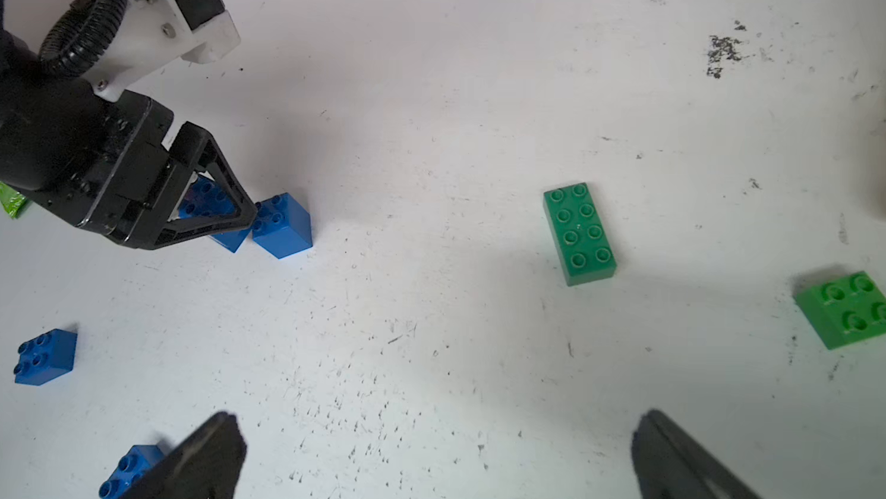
The gap between the jaw tips and the small blue brick seen at <46, 354> is about 40.0 centimetres.
The z-distance from the camera to the green oblong studded brick seen at <589, 263> is 26.8 centimetres.
Taken left-right from the claw, the green oblong studded brick seen at <589, 263> is located 9.9 centimetres right.
